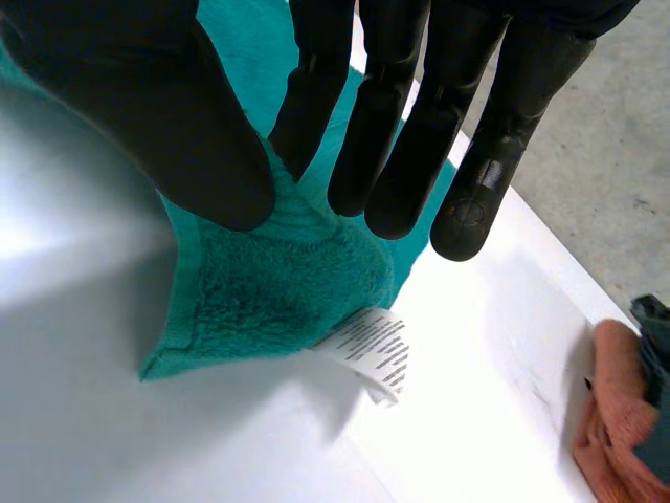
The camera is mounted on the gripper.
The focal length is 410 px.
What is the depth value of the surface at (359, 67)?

Roughly 0.47 metres

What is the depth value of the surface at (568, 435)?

Roughly 0.27 metres

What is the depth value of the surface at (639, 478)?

Roughly 0.23 metres

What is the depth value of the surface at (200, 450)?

Roughly 0.13 metres

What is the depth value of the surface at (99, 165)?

Roughly 0.17 metres

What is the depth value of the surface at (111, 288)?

Roughly 0.14 metres

